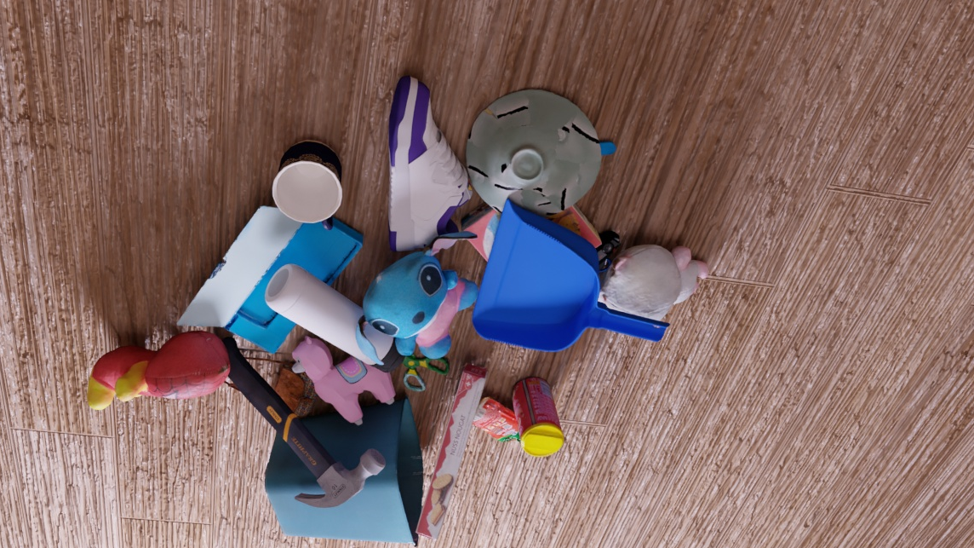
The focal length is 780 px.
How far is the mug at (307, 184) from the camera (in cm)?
101.5
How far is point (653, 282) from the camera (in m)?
1.087
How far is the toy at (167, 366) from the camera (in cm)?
114.8
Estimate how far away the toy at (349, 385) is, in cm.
121.3
